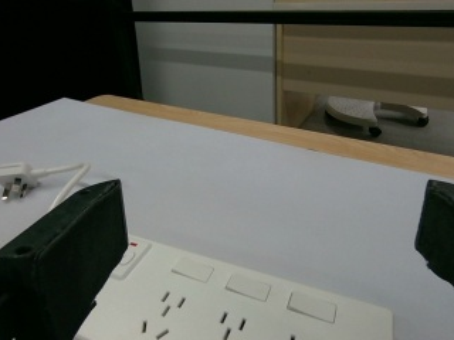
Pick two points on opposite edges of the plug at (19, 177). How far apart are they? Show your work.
Actual size ≈ 4.0 cm
Endpoints: (0, 185), (33, 173)
Apparent size = √((33 − 0)² + (185 − 173)²) = 35 px
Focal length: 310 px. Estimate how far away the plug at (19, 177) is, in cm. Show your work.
Distance from the camera = focal length × actual size / apparent size = 310 × 4.0 / 35 = 35.4 cm
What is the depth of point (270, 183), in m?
0.356
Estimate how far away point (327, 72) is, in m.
1.353
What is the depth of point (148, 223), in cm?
30.9
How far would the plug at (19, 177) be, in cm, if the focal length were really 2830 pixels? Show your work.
Distance from the camera = focal length × actual size / apparent size = 2830 × 4.0 / 35 = 323.4 cm
